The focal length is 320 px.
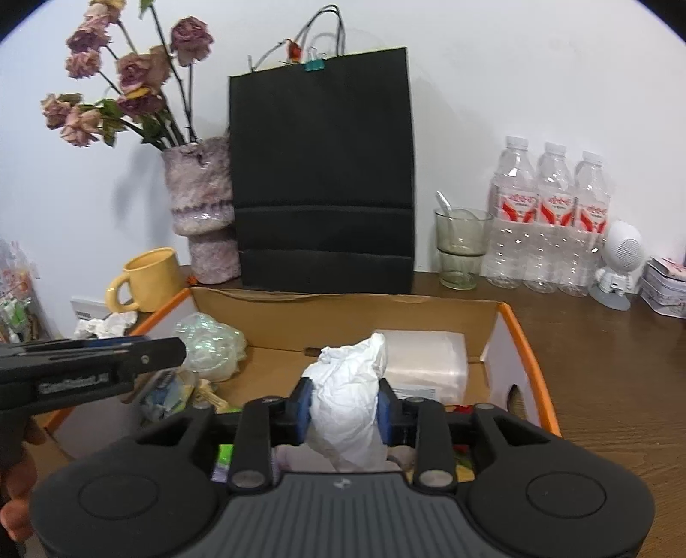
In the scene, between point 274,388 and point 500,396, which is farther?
point 274,388

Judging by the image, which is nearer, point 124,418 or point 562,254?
point 124,418

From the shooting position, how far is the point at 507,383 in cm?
22.3

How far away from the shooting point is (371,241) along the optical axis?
0.395 m

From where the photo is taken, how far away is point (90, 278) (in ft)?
2.623

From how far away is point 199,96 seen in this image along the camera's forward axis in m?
0.449

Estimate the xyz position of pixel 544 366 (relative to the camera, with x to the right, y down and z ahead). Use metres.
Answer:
(0.211, 0.060, 0.286)

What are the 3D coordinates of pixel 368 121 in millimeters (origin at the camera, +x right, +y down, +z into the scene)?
(28, -219, 324)

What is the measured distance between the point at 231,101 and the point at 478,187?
381 mm

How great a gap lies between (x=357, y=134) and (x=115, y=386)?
1.148 feet

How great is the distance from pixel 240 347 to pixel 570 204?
463 mm

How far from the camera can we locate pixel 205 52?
285 millimetres

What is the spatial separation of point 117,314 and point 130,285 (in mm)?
53

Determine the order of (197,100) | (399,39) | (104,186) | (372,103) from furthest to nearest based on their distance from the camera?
(104,186) → (197,100) → (399,39) → (372,103)

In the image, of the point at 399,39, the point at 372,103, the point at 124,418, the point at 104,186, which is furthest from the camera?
the point at 104,186

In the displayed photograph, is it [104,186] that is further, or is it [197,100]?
[104,186]

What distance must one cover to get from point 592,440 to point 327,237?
1.246ft

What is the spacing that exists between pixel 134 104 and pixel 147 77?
0.042 meters

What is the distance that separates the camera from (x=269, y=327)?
1.072 feet

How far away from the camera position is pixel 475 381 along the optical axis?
0.275 metres

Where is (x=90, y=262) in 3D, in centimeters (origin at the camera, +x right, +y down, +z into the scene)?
(-79.8, -15.0, 76.0)

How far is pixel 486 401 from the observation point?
0.835 feet

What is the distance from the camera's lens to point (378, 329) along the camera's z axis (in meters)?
0.294
